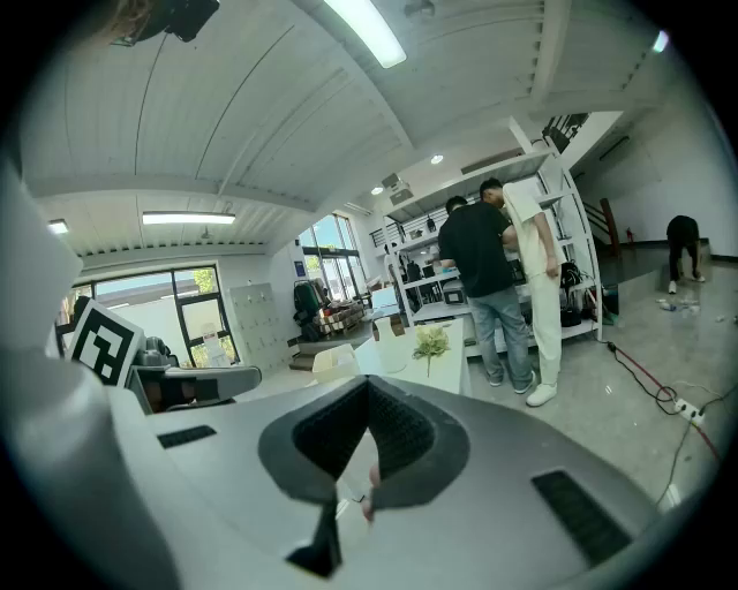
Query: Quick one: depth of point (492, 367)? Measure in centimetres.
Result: Estimated at 115.0 cm.
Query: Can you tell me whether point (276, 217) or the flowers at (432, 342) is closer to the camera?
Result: Should be the flowers at (432, 342).
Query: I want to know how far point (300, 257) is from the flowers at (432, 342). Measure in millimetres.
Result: ~4552 mm
